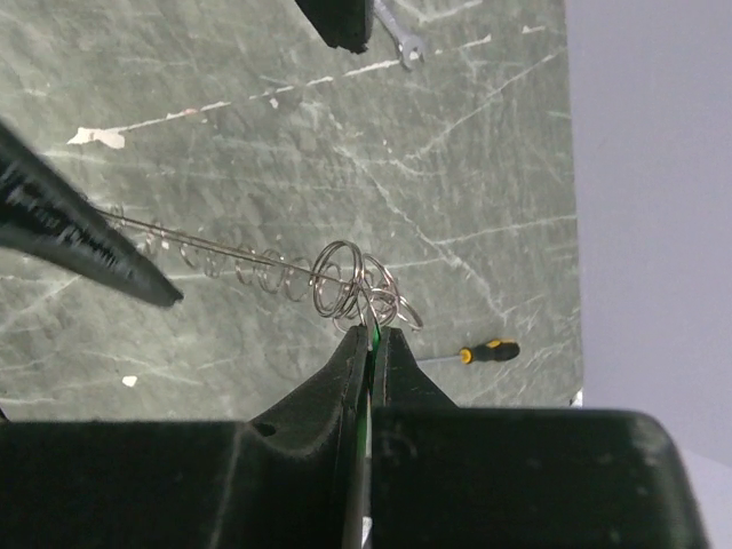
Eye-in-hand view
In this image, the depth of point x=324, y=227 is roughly 46 centimetres.
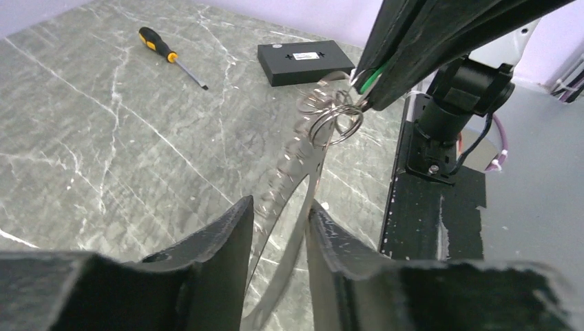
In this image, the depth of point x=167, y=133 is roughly 42 centimetres.
